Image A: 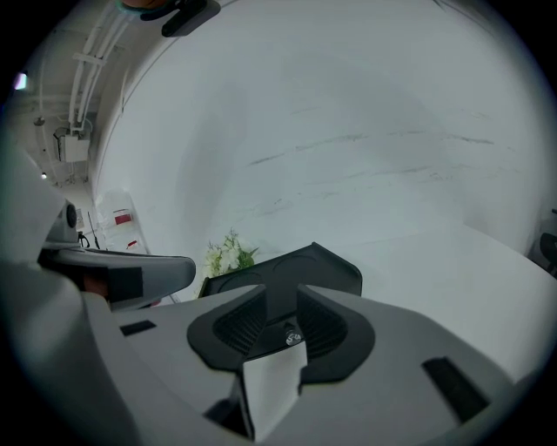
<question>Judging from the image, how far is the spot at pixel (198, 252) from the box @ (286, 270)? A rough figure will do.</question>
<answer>Around 52 centimetres.</answer>
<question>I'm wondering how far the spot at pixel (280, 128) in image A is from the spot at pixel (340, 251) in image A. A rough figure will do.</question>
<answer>The distance is about 41 centimetres.</answer>
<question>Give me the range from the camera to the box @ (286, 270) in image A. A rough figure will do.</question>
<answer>That's 23 centimetres.</answer>
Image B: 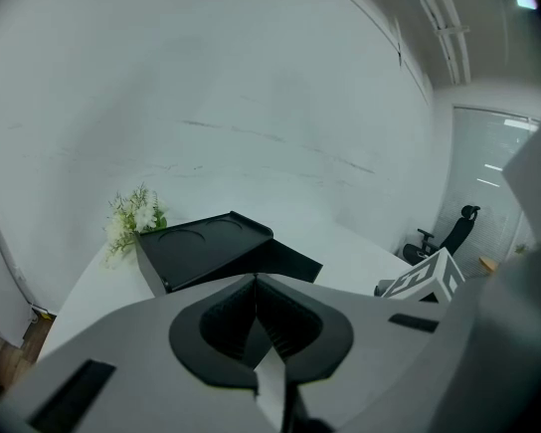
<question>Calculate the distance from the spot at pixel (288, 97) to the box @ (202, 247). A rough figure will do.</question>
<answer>Straight line: 54 centimetres.</answer>
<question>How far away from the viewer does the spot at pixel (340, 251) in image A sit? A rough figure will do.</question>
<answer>Its depth is about 38 centimetres.</answer>
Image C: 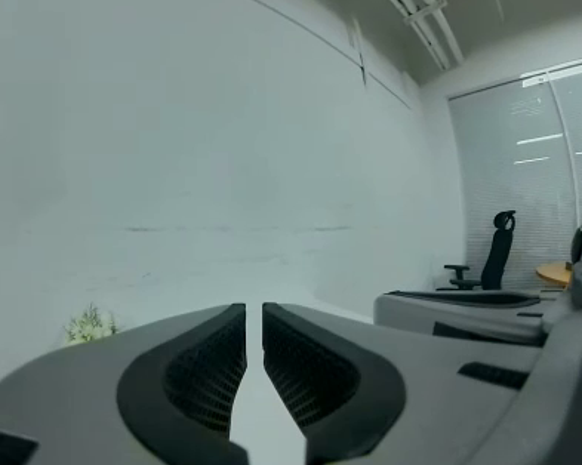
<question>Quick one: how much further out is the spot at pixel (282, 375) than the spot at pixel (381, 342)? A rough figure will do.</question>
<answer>2 centimetres behind.</answer>
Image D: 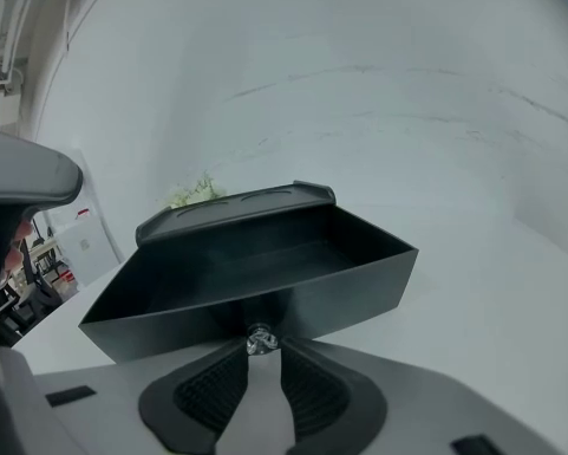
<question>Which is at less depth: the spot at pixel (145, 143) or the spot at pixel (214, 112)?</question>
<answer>I'd say the spot at pixel (214, 112).</answer>
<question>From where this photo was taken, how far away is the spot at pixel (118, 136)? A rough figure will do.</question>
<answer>It's about 53 centimetres away.</answer>
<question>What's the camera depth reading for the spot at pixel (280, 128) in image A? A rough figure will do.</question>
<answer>33 centimetres or so.</answer>
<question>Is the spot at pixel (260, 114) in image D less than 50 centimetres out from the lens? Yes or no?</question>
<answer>yes</answer>
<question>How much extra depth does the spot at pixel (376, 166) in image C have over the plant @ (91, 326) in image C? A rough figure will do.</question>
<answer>I'd say 100 centimetres.</answer>
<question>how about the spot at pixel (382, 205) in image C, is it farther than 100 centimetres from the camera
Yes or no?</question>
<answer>yes</answer>
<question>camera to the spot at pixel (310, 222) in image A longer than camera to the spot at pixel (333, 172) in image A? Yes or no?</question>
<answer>yes</answer>
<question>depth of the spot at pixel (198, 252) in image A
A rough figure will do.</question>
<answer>Around 56 centimetres.</answer>
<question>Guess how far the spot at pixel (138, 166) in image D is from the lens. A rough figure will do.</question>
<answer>Estimated at 56 centimetres.</answer>
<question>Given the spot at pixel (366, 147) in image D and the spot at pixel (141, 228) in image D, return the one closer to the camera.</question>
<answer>the spot at pixel (141, 228) in image D</answer>
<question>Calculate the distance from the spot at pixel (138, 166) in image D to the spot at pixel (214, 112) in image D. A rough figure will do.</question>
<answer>Looks like 40 centimetres.</answer>
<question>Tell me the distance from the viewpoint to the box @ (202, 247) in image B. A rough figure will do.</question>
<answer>Depth: 23 centimetres.</answer>
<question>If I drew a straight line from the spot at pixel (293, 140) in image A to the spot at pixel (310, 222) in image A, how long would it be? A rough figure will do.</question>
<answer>Looks like 24 centimetres.</answer>
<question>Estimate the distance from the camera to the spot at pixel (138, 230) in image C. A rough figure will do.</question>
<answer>53 centimetres.</answer>
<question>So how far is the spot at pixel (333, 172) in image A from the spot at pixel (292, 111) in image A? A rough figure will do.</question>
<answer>Straight line: 21 centimetres.</answer>
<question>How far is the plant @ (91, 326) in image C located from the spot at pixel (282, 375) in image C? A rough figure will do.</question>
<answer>Roughly 55 centimetres in a straight line.</answer>
